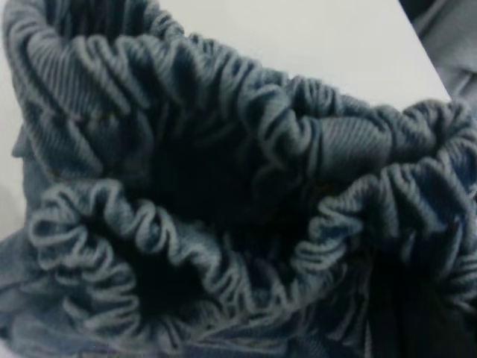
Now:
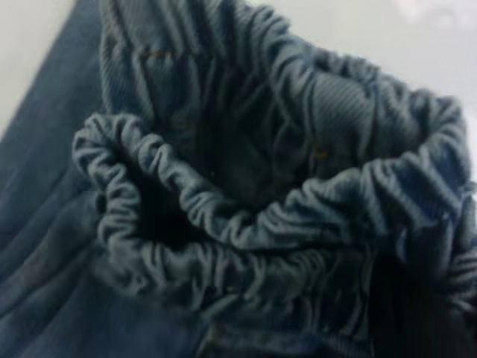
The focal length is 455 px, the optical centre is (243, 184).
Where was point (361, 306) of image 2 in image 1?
moved
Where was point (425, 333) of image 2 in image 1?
on the gripper
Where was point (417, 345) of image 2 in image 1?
on the gripper
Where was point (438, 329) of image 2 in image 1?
on the gripper
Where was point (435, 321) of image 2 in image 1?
on the gripper
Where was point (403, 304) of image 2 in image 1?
on the gripper
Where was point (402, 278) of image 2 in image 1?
on the gripper
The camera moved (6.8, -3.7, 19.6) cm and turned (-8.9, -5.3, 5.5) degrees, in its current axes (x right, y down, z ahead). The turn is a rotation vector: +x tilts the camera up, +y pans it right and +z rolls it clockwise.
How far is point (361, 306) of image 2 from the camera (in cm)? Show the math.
In image 1: it moved, so can't triangulate
Estimated depth ≈ 12.4 cm
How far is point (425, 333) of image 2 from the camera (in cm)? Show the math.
In image 1: it moves with the camera, so can't triangulate
Estimated depth ≈ 9.0 cm
